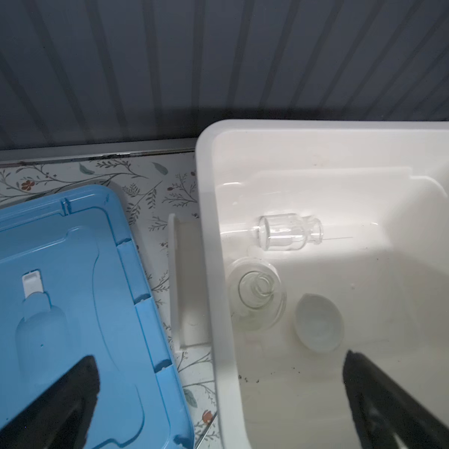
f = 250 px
For a viewer looking at a mirror reflection of this photo, which item sits on the left-hand side, the upright flask at (x=257, y=296) or the blue lid at (x=18, y=311)?
Answer: the upright flask
Pulling the blue lid at (x=18, y=311) toward the side edge of the photo it's closest to: right or left?
Answer: left
In the camera image, with column numbers increasing rightward, does the upright flask at (x=257, y=296) have a larger or smaller column number than the gripper?
Answer: larger
